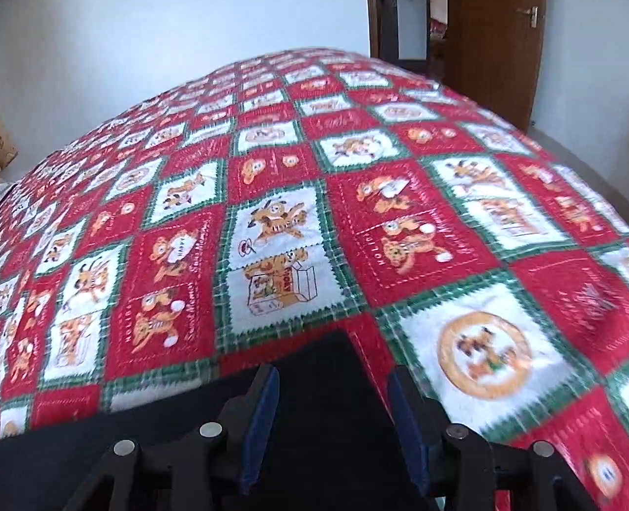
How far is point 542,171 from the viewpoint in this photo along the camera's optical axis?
27.1 centimetres

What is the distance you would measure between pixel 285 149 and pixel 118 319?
247 mm

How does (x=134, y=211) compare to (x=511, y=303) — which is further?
(x=134, y=211)

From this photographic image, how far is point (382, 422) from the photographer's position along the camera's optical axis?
0.121 metres

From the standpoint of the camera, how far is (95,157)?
21.34 inches

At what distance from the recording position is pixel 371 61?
0.643 metres

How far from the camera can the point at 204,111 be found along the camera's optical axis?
21.31 inches

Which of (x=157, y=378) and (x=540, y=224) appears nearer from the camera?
(x=157, y=378)

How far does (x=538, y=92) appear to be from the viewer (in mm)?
1365

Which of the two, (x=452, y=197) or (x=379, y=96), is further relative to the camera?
(x=379, y=96)

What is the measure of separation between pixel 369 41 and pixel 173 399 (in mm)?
2306

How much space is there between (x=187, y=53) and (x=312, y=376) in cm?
210.0

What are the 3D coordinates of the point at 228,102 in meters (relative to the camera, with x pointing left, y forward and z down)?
(0.176, 0.545, -0.317)

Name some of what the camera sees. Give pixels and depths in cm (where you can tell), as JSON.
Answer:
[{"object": "pant leg", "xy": [328, 397], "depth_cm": 13.4}, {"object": "brown door", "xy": [495, 23]}, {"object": "bedspread", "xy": [426, 249], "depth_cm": 19.7}]

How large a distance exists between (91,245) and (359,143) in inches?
12.57

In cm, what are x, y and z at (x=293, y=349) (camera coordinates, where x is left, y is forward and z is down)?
(1.2, 16.1, 5.2)

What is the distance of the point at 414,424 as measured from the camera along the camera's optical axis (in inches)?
2.70

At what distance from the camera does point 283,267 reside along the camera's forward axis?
0.209 m
